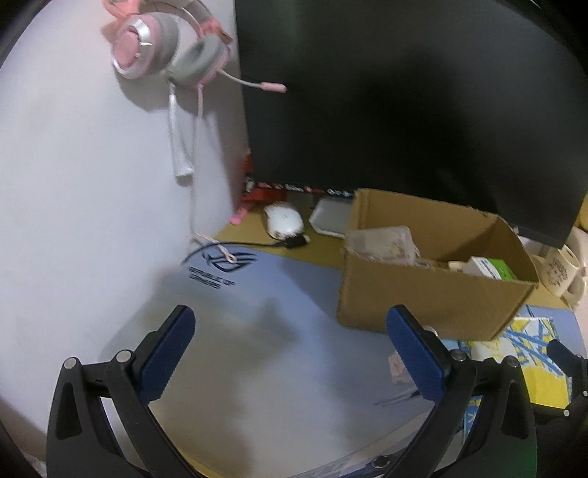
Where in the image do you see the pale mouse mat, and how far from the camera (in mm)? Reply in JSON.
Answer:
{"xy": [235, 331], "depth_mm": 245}

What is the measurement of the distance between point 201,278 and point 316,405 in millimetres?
237

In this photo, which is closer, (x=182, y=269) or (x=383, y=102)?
(x=383, y=102)

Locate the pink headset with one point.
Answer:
(165, 55)

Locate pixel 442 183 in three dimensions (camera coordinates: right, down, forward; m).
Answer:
(0.207, -0.079, 0.252)

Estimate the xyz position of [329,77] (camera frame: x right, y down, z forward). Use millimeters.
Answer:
(47, -200, 222)

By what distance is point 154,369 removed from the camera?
6.1 centimetres

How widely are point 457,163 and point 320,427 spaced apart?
1.113 feet

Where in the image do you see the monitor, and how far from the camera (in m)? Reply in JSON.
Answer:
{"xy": [404, 92], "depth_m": 0.201}

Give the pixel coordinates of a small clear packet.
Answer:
[399, 368]

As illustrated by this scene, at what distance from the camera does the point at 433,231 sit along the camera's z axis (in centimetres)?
29.1

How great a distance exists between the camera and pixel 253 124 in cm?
29.4

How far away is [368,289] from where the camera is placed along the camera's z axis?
0.20 meters

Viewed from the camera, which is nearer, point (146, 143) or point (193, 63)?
point (193, 63)

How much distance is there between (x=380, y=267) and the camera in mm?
179

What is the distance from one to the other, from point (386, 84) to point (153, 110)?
32.8 cm

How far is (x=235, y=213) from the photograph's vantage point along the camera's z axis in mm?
519

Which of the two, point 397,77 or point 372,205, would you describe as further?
point 372,205

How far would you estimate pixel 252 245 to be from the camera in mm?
386

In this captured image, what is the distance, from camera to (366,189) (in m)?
0.30

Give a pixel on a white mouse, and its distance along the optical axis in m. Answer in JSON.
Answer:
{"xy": [283, 221], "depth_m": 0.397}

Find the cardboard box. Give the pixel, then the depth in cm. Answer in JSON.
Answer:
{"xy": [434, 294], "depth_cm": 17.2}

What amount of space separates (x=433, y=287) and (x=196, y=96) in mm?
454
